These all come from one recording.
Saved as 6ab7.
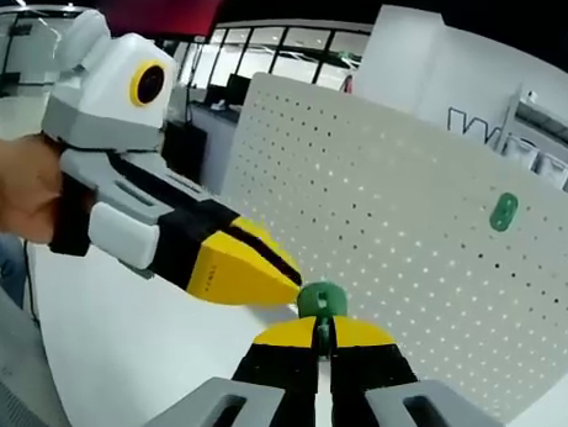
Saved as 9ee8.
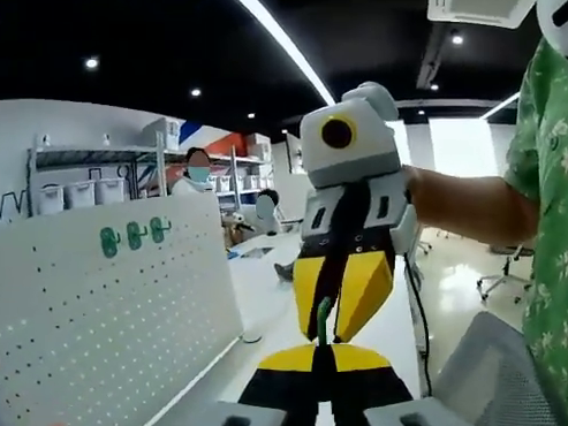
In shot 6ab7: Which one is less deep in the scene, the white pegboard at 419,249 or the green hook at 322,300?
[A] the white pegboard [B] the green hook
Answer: [B]
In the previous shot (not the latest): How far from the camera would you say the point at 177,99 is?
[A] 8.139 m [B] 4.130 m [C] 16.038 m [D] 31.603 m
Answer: [B]
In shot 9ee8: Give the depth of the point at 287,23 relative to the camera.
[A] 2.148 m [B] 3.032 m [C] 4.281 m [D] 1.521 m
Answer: [A]
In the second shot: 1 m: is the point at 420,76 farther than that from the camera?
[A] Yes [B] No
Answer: [A]
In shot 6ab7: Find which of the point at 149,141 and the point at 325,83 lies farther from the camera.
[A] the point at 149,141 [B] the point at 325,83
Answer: [B]
